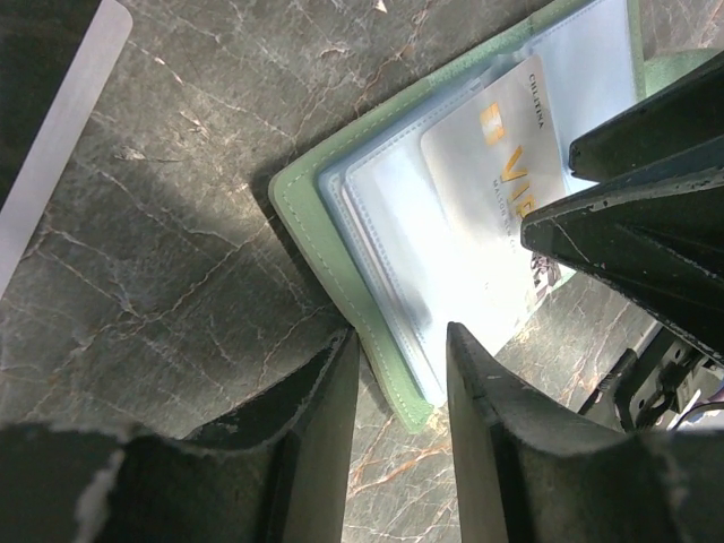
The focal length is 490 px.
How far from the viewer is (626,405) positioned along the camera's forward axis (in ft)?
0.87

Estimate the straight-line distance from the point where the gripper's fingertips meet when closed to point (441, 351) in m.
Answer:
0.02

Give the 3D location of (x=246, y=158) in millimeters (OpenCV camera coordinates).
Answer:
(-28, -27, 121)

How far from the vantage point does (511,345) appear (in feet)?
0.66

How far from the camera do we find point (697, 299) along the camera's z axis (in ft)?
0.41

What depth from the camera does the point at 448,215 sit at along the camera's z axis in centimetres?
14.6

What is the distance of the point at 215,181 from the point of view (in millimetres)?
119

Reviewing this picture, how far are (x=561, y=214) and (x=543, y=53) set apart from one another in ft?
0.18

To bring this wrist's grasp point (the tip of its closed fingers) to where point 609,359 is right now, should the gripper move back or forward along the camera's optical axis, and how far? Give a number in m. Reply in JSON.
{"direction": "forward", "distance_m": 0.103}

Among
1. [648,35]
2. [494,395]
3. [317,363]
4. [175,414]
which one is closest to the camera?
[494,395]

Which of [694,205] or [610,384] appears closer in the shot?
[694,205]

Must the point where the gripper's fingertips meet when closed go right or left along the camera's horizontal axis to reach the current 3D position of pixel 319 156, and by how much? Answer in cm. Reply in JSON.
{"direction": "left", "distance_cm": 2.2}

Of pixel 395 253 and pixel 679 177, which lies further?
pixel 395 253

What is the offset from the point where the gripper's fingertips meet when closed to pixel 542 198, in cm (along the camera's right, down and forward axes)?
(5.2, -4.5, 2.0)

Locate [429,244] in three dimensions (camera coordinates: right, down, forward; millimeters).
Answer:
(20, -8, 145)

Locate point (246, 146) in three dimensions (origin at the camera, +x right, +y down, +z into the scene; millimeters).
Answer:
(-28, -30, 120)

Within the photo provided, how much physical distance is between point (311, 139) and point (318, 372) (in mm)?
61

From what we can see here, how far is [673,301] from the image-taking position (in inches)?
5.11

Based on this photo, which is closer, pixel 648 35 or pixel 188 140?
pixel 188 140

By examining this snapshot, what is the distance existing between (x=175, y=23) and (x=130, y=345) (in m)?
0.07

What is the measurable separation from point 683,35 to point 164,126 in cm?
22.1

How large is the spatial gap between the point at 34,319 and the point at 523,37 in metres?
0.15

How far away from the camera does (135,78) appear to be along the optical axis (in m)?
0.10

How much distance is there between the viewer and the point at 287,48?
0.12m

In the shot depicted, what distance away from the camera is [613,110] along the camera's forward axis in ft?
0.59

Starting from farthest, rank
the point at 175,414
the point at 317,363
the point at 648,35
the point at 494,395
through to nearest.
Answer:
the point at 648,35 → the point at 175,414 → the point at 317,363 → the point at 494,395

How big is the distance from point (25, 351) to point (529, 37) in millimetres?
160
